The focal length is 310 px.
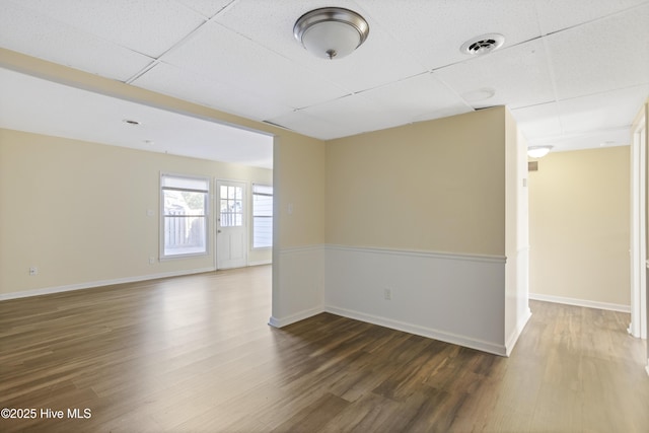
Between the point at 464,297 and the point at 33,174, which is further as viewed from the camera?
the point at 33,174

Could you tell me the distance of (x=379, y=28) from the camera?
1721 mm

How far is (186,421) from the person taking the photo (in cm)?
193

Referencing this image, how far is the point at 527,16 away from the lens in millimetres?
1597

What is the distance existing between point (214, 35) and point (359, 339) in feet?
9.70

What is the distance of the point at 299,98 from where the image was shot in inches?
109

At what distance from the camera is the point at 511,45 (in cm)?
186

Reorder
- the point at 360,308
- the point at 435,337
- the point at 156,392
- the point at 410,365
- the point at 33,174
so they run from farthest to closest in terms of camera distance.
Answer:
the point at 33,174, the point at 360,308, the point at 435,337, the point at 410,365, the point at 156,392

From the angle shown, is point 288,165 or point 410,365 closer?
point 410,365

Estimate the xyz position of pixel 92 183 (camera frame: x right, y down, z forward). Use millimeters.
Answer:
(-4063, -587, 5375)

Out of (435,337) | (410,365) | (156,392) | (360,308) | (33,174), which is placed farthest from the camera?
(33,174)

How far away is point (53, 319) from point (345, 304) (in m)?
3.57

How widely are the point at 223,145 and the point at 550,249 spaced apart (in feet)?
18.3

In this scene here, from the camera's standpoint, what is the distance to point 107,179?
18.2 feet

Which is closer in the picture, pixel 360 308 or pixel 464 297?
pixel 464 297

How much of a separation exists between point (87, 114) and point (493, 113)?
15.1ft

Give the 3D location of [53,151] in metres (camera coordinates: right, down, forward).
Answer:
(-4.38, -1.05, 4.95)

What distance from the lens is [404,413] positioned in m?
2.02

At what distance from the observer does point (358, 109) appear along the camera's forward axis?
9.91 ft

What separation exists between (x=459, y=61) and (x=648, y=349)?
2935 mm

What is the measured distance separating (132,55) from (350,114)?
1916 millimetres

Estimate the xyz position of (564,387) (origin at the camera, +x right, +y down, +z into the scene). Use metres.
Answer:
(1.82, 1.30, 2.33)

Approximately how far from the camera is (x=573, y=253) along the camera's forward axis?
4.51m
